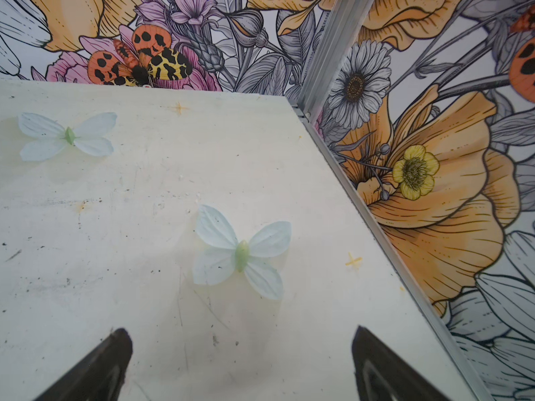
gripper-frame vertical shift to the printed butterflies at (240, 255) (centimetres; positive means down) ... 5
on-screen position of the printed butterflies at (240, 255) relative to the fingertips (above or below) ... above
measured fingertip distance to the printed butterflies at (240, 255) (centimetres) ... 13
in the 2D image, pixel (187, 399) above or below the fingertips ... below
